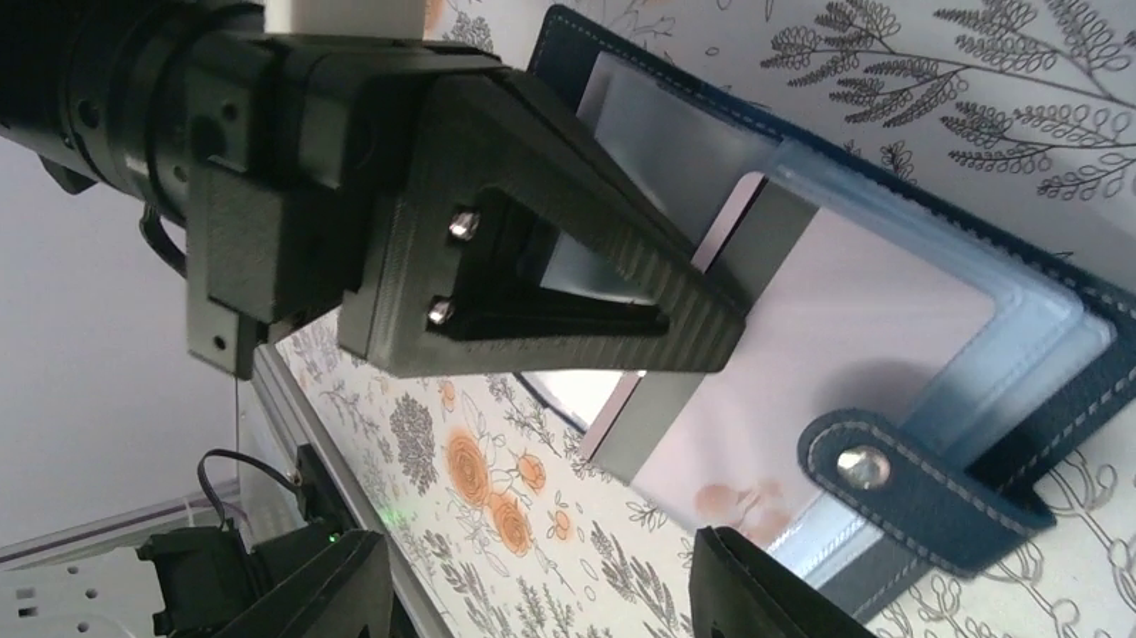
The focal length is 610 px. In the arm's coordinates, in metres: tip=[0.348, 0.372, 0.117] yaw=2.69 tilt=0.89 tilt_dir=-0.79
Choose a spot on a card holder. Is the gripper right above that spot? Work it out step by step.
Card holder: pixel (953, 507)
Spot straight below the gripper: (777, 457)
Offset right in the image: about 0.033 m
Offset up in the image: about -0.002 m
Image right, in the arm's axes = (cos(yaw), sin(yaw)) = (cos(2.69), sin(2.69)) = (-0.900, 0.436)
Image up, in the arm's axes = (-sin(yaw), cos(yaw)) = (-0.436, -0.900)
Move = offset right * image right + offset up * image up = 0.033 * (-0.900, 0.436) + (-0.002) * (-0.436, -0.900) = (-0.029, 0.016) m
Goal = tip + move = (0.348, 0.372) + (-0.029, 0.016) = (0.319, 0.388) m
Distance to move = sqrt((-0.029)^2 + 0.016^2) = 0.033 m
Lined up (within 0.02 m)? 0.033 >= 0.02, so no
